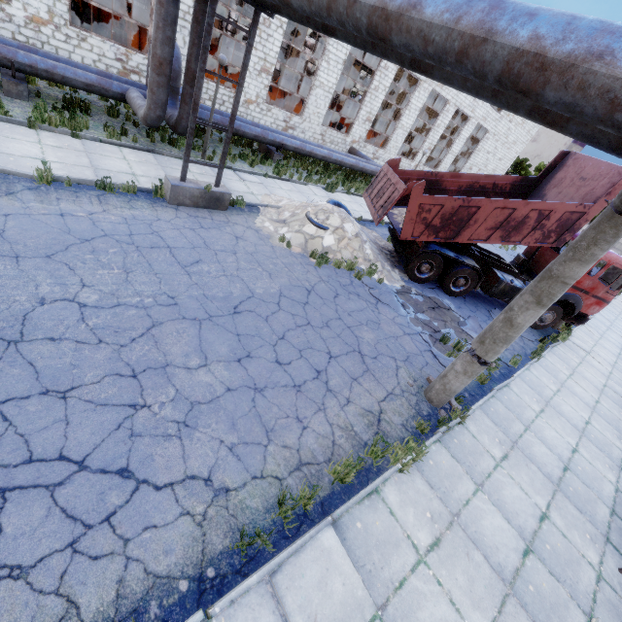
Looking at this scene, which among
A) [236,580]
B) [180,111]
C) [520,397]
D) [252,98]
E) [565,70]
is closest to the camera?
[565,70]

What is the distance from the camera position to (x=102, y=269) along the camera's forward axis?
5816 millimetres

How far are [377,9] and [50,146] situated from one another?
9.24 meters

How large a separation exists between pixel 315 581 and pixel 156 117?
12.0 m

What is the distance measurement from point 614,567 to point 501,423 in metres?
2.75

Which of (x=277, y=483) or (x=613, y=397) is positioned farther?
(x=613, y=397)

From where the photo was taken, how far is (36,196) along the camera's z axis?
21.7ft

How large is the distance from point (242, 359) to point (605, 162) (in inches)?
512

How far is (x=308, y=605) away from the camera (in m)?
3.34

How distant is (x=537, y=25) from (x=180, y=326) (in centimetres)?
575

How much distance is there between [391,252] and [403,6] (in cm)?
999

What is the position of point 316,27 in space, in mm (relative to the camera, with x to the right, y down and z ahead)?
(96, -5103, 5602)

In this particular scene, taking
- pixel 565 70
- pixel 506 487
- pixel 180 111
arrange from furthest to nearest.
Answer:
1. pixel 180 111
2. pixel 506 487
3. pixel 565 70

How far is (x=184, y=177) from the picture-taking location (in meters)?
8.54

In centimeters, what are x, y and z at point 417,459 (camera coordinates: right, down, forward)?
(181, 252, 530)

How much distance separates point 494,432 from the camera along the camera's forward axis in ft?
22.6

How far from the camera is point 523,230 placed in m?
10.1

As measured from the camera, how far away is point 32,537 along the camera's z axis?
294cm

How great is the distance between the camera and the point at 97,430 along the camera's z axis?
3824mm

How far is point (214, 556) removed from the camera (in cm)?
338

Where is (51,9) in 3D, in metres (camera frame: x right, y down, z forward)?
(-9.66, -11.25, 11.59)

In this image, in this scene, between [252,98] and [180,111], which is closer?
[180,111]
